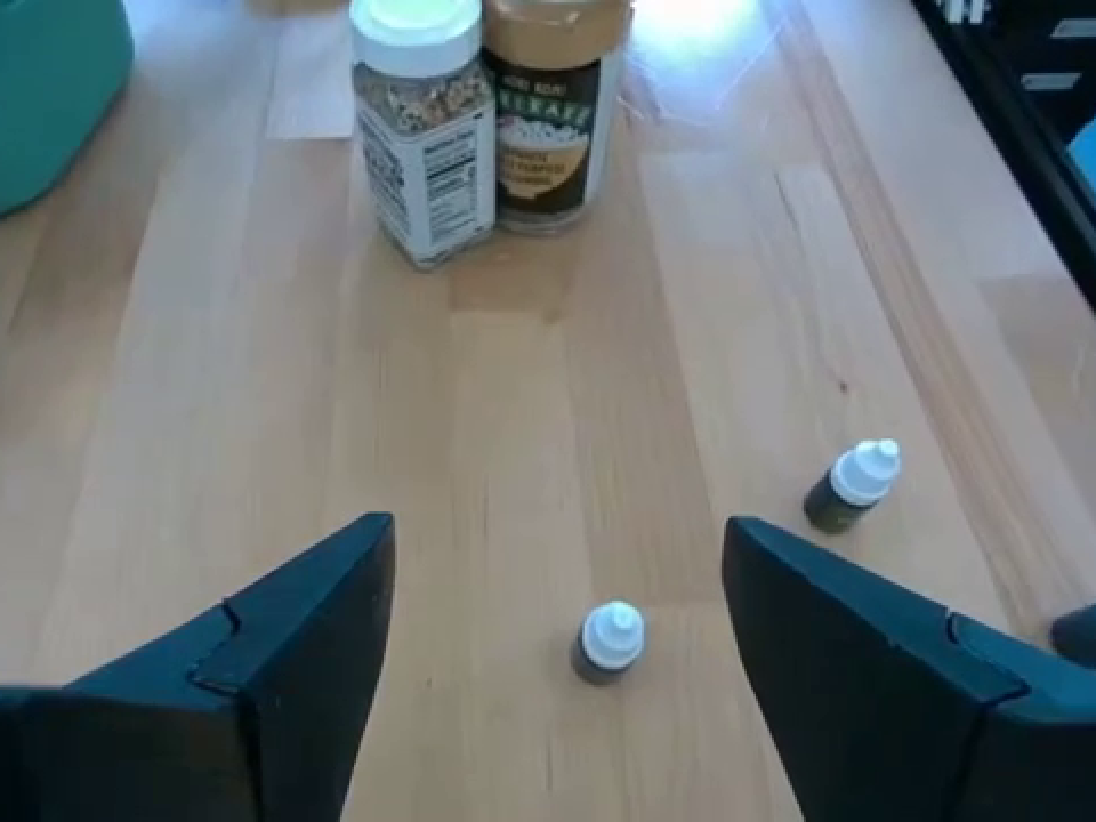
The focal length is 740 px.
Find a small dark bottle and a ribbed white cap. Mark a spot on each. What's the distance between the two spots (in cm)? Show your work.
Small dark bottle: pixel (855, 482), depth ≈ 24.1 cm
Ribbed white cap: pixel (403, 42), depth ≈ 24.0 cm
Difference across the image ≈ 20.7 cm
Depth difference = 24.1 − 24.0 = 0.1 cm
Total distance = √(difference across the image² + depth difference²) = √(20.7² + 0.1²) = 20.7 cm
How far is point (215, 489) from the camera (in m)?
0.276
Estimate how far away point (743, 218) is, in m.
0.347
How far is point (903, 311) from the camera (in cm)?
32.0
